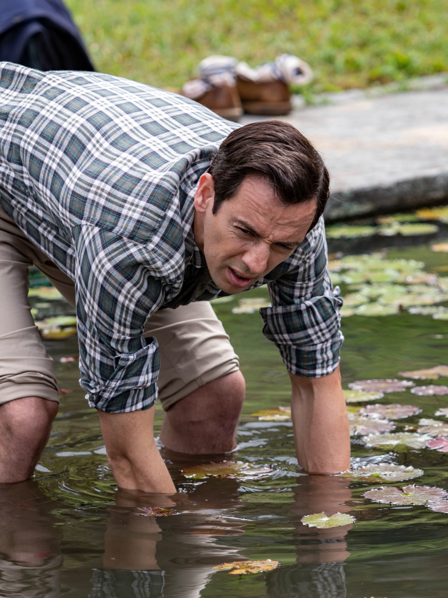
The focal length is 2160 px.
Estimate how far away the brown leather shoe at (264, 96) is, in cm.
1414.1
